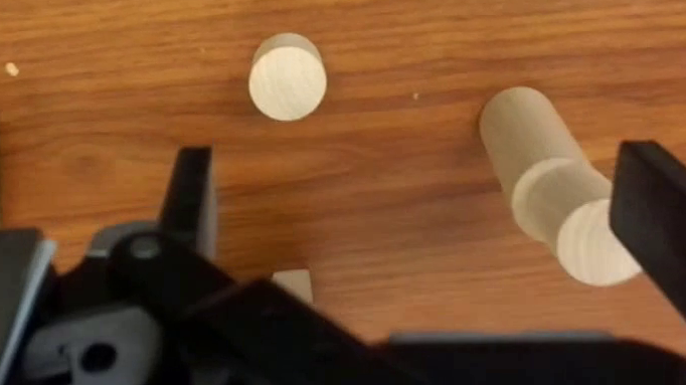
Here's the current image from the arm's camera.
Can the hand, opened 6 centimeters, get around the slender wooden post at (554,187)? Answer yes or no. yes
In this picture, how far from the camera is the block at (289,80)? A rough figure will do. From the lens, the block at (289,80) is about 27 centimeters away.
